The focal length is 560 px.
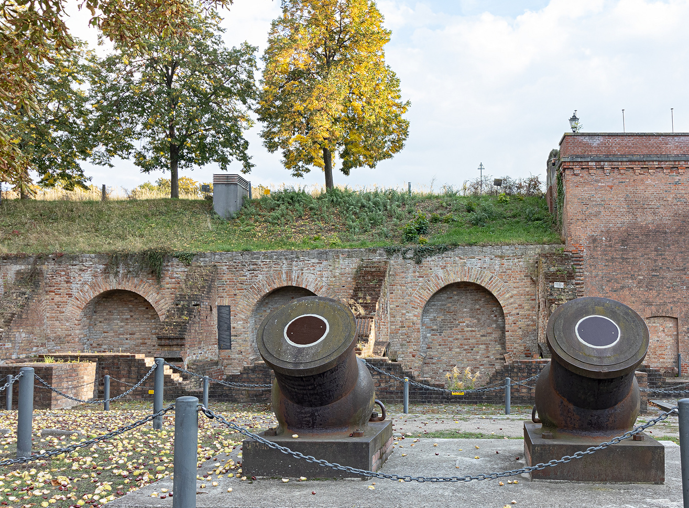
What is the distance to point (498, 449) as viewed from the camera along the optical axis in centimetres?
678

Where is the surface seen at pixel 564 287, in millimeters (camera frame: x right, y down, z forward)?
(5920, 910, 15148)

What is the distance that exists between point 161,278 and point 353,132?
9.62 meters

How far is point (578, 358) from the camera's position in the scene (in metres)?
5.16

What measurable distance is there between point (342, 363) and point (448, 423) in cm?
466

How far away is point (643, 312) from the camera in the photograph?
51.0ft

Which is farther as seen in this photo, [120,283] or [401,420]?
[120,283]

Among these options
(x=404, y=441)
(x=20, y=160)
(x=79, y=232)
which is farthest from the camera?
(x=79, y=232)

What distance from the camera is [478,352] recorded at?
16.6 metres

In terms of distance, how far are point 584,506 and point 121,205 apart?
69.3ft

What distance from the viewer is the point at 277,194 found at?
21814mm

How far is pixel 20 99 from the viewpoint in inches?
316

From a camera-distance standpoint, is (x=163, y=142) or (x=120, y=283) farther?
(x=163, y=142)

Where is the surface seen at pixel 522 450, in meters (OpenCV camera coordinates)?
(2.14, 2.37, 6.74)

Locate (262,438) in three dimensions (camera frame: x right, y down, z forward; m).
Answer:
(-0.74, 1.67, 5.08)

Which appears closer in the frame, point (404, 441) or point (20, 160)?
point (404, 441)

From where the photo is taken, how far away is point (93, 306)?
17922 millimetres

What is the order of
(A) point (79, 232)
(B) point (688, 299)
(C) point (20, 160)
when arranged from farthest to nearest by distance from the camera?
1. (A) point (79, 232)
2. (B) point (688, 299)
3. (C) point (20, 160)

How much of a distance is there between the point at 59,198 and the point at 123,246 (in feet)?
27.0

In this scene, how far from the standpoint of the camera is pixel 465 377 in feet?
52.0

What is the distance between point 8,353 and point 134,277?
3923mm

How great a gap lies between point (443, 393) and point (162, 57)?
18.0 meters

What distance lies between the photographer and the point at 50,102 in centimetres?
2332
